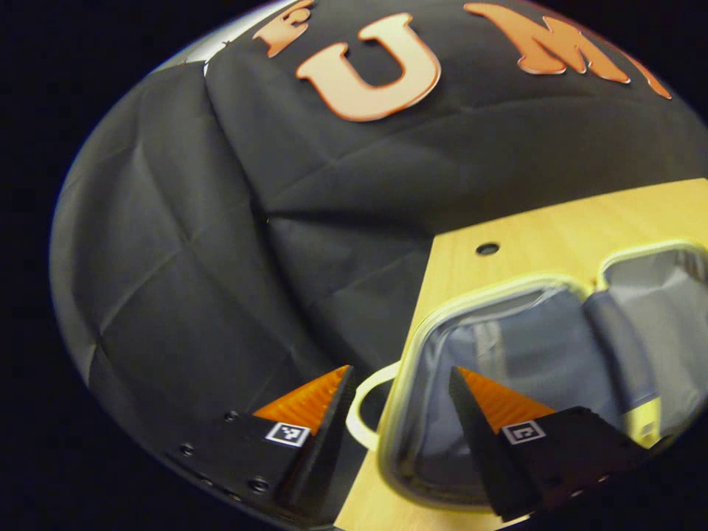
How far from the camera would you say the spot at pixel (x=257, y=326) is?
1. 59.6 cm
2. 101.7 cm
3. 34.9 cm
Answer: 1
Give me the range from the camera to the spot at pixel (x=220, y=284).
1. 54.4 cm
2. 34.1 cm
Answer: 1
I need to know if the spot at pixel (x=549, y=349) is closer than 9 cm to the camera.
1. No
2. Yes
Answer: 1
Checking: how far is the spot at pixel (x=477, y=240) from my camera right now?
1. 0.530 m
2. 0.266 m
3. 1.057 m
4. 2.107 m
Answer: 1
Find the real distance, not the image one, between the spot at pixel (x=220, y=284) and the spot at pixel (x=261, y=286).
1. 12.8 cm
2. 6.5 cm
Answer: 1
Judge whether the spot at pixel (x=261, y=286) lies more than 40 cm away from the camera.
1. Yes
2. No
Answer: 1
